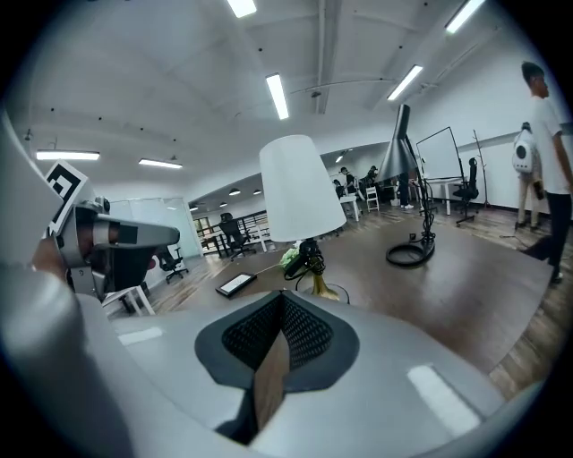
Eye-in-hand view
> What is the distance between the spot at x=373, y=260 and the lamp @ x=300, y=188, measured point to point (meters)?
~0.392 m.
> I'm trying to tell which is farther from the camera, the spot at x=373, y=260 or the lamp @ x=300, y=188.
The spot at x=373, y=260.
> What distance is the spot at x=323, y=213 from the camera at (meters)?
~0.192 m.
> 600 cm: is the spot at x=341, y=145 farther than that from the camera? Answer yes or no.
No.
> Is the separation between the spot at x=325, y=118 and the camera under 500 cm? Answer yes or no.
Yes.
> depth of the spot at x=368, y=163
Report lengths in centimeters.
~413.8 cm.
